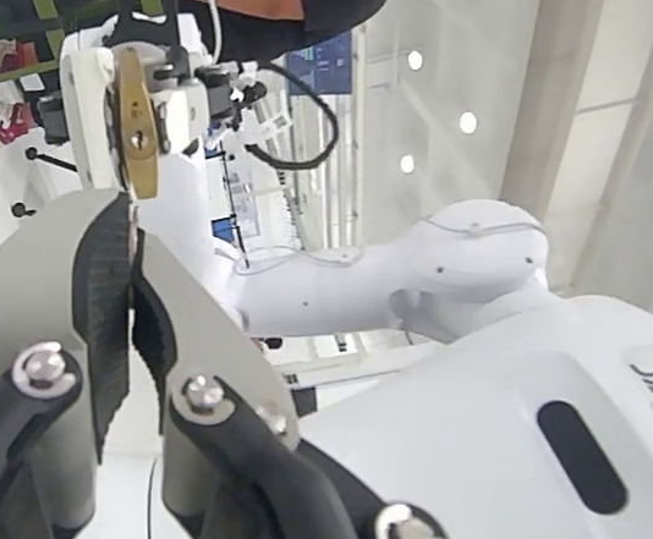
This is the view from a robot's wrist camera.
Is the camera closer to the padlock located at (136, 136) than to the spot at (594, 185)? Yep
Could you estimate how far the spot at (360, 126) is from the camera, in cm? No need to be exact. The camera is 574 cm from the spot at (360, 126).
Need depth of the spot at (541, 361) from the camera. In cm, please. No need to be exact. It's roughly 43 cm from the lens.
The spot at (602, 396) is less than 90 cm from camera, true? Yep
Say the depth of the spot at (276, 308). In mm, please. The depth is 621 mm.
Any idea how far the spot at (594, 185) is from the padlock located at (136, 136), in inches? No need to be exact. It's about 194 in.
